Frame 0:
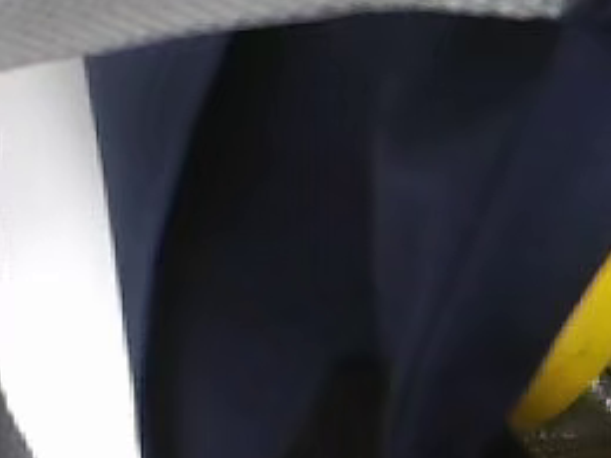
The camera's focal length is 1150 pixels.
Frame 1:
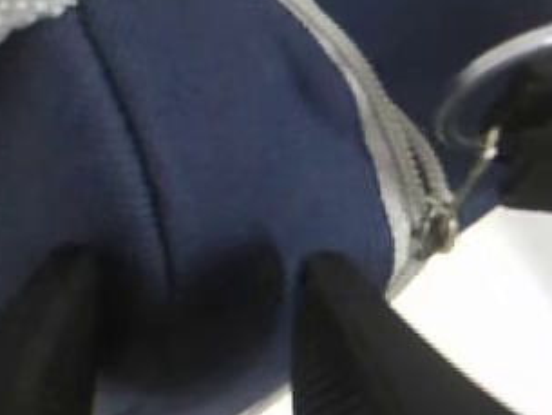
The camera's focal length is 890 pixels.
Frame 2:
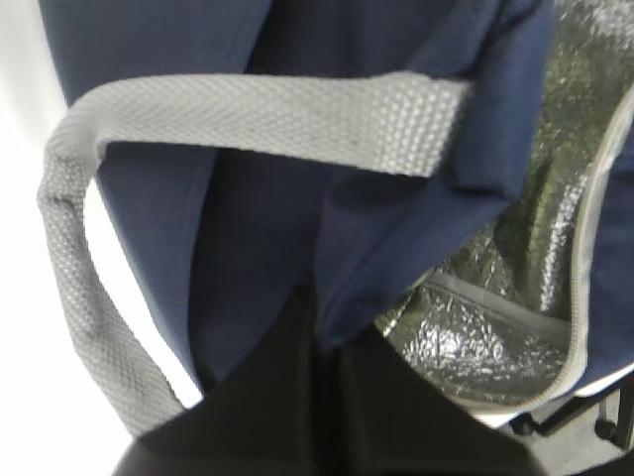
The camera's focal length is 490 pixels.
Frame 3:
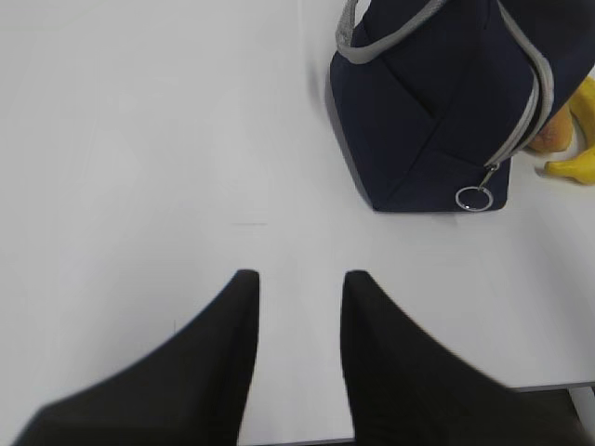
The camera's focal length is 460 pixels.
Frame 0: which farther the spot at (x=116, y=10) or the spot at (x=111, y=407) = spot at (x=111, y=407)
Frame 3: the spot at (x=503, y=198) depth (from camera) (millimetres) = 413
